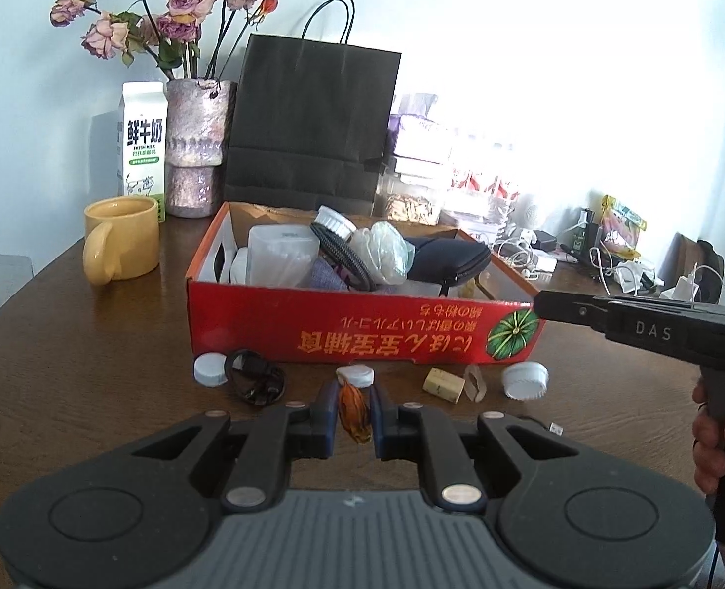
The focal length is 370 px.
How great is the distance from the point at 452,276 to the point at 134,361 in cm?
28.7

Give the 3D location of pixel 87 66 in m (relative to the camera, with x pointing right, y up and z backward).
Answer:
(-0.565, 0.475, -0.488)

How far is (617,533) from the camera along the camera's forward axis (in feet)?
0.132

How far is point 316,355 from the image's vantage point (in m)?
0.296

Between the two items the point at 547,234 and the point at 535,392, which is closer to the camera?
the point at 535,392

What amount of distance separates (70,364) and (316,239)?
9.83 inches

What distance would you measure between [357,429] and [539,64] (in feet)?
2.773

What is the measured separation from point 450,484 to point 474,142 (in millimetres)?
741

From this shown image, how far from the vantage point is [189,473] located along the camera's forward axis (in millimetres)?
61

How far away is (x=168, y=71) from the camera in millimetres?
457

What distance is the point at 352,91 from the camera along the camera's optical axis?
531 millimetres

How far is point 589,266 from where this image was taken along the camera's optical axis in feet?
2.501

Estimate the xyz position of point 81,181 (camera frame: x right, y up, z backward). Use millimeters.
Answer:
(-606, 247, -600)

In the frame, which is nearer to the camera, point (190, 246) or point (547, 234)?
point (190, 246)

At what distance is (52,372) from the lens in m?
0.214

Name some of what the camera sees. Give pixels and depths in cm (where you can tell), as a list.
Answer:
- white cap (211, 369): 25.4 cm
- black cable coil (254, 385)
- cork block (443, 385): 28.8 cm
- wooden table (86, 363): 23.6 cm
- white lid (525, 381): 29.6 cm
- yellow mug (119, 244): 33.6 cm

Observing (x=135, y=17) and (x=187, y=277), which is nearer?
(x=187, y=277)

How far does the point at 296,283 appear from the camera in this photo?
1.111ft
